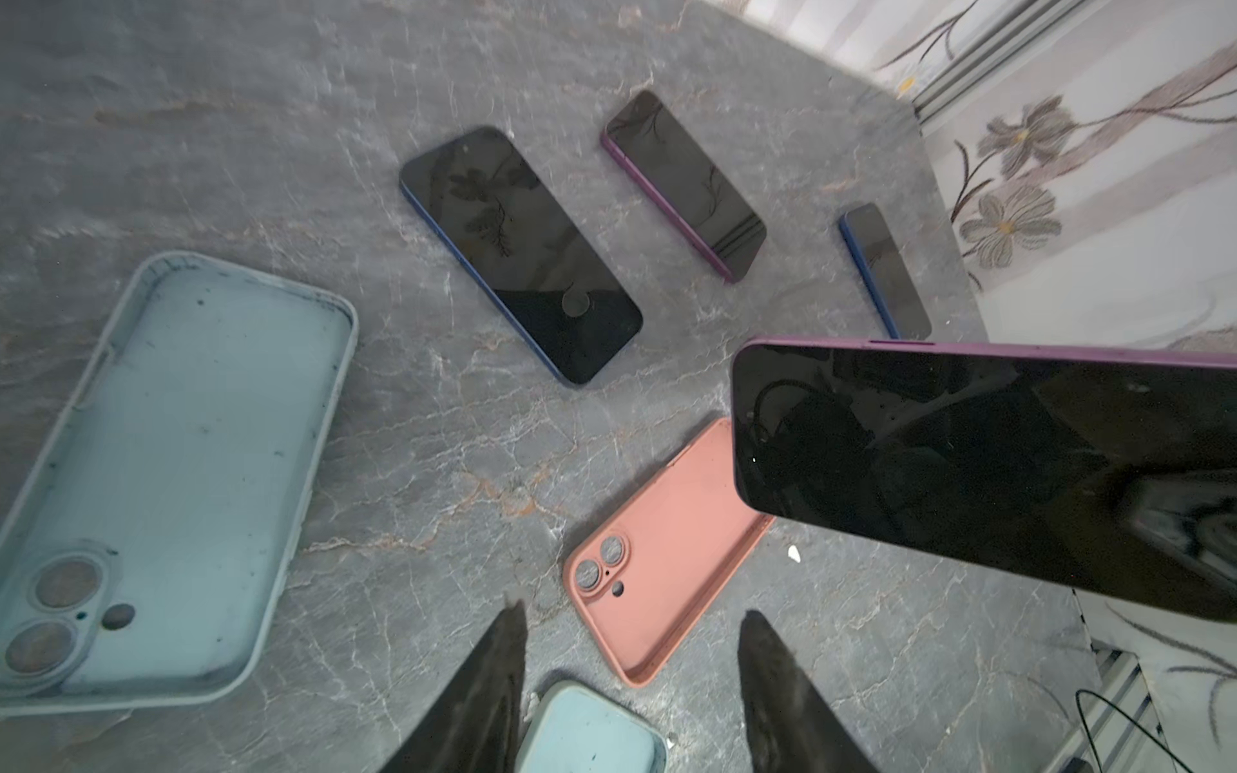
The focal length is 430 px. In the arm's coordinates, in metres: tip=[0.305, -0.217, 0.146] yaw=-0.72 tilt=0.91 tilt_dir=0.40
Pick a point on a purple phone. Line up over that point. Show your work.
Purple phone: pixel (970, 461)
Going straight down, the gripper lands at: (487, 580)
Gap right in the image ≈ 0.104 m
Gap up in the image ≈ 0.038 m
Image right, in the arm's axes = (cos(yaw), sin(yaw)) = (cos(-0.72), sin(-0.72)) = (0.752, -0.659)
Image up, in the arm's axes = (-sin(yaw), cos(yaw)) = (0.659, 0.752)
Move = gap right × image right + gap up × image up = 0.104 × (0.752, -0.659) + 0.038 × (0.659, 0.752) = (0.103, -0.040) m
New position = tip + move = (0.305, -0.217) + (0.103, -0.040) = (0.408, -0.257) m
Length of the move = √(0.103² + (-0.040)²) = 0.110 m
Lined up already (within 0.02 m)? 0.110 ≥ 0.02, so no
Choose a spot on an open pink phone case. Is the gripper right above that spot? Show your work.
Open pink phone case: pixel (669, 548)
Going straight down, the gripper lands at: (487, 580)
Gap right in the image ≈ 0.103 m
Gap up in the image ≈ 0.012 m
Image right, in the arm's axes = (cos(yaw), sin(yaw)) = (cos(-0.72), sin(-0.72)) = (0.752, -0.659)
Image up, in the arm's axes = (-sin(yaw), cos(yaw)) = (0.659, 0.752)
Move = gap right × image right + gap up × image up = 0.103 × (0.752, -0.659) + 0.012 × (0.659, 0.752) = (0.085, -0.059) m
New position = tip + move = (0.305, -0.217) + (0.085, -0.059) = (0.390, -0.276) m
Length of the move = √(0.085² + (-0.059)²) = 0.103 m
Lined up (within 0.02 m)? 0.103 ≥ 0.02, so no
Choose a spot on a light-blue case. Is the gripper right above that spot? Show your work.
Light-blue case: pixel (174, 469)
Going straight down, the gripper lands at: (487, 580)
Gap right in the image ≈ -0.120 m
Gap up in the image ≈ 0.041 m
Image right, in the arm's axes = (cos(yaw), sin(yaw)) = (cos(-0.72), sin(-0.72)) = (0.752, -0.659)
Image up, in the arm's axes = (-sin(yaw), cos(yaw)) = (0.659, 0.752)
Move = gap right × image right + gap up × image up = -0.120 × (0.752, -0.659) + 0.041 × (0.659, 0.752) = (-0.063, 0.110) m
New position = tip + move = (0.305, -0.217) + (-0.063, 0.110) = (0.242, -0.107) m
Length of the move = √((-0.063)² + 0.110²) = 0.127 m
Lined up (within 0.02 m)? 0.127 ≥ 0.02, so no
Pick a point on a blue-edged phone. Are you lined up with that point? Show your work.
Blue-edged phone: pixel (519, 255)
Going straight down, the gripper lands at: (487, 580)
Gap right in the image ≈ -0.001 m
Gap up in the image ≈ 0.162 m
Image right, in the arm's axes = (cos(yaw), sin(yaw)) = (cos(-0.72), sin(-0.72)) = (0.752, -0.659)
Image up, in the arm's axes = (-sin(yaw), cos(yaw)) = (0.659, 0.752)
Move = gap right × image right + gap up × image up = -0.001 × (0.752, -0.659) + 0.162 × (0.659, 0.752) = (0.106, 0.122) m
New position = tip + move = (0.305, -0.217) + (0.106, 0.122) = (0.411, -0.095) m
Length of the move = √(0.106² + 0.122²) = 0.162 m
Lined up (within 0.02 m)? 0.162 ≥ 0.02, so no
